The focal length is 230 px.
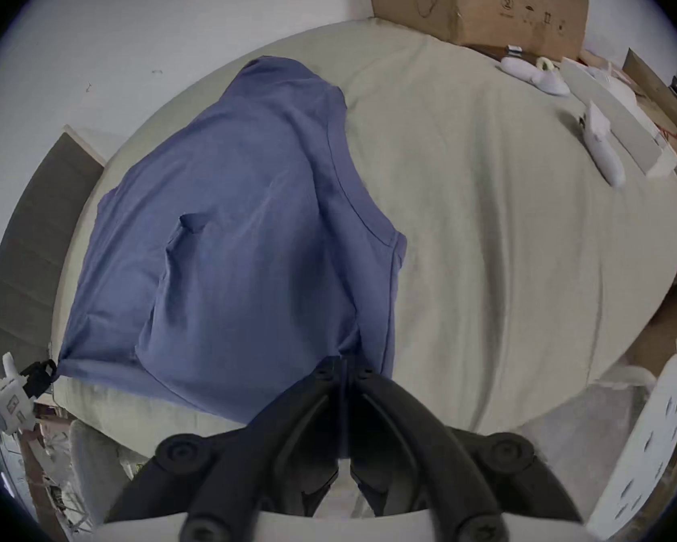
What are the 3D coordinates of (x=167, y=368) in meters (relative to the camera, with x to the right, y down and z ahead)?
(-0.154, 0.089, 0.158)

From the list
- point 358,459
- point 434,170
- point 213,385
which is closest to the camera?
point 358,459

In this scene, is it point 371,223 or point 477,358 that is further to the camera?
point 371,223

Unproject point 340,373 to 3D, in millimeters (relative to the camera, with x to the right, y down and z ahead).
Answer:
(1, 43, 90)

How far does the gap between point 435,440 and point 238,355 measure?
0.146 metres

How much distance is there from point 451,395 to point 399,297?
2.88 inches

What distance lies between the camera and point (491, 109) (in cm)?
19.0

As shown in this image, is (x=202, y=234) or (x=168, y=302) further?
(x=202, y=234)

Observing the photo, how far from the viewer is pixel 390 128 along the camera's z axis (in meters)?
0.204

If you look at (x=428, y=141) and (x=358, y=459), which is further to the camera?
(x=428, y=141)

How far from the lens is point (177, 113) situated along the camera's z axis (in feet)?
1.499

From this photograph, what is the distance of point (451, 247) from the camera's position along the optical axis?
149 mm

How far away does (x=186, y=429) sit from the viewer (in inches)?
5.74

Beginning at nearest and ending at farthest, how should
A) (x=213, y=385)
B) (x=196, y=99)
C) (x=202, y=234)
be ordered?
(x=213, y=385), (x=202, y=234), (x=196, y=99)

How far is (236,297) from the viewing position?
0.168 meters

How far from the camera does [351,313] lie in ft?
0.492

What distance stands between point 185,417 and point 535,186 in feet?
1.242

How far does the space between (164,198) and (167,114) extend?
1.949ft

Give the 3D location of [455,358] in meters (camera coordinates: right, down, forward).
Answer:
(0.073, 0.055, 0.124)

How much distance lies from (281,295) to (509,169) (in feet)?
0.742

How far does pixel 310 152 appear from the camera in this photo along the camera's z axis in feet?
0.675

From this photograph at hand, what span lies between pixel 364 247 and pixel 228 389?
0.486 ft

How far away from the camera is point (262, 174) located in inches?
8.34
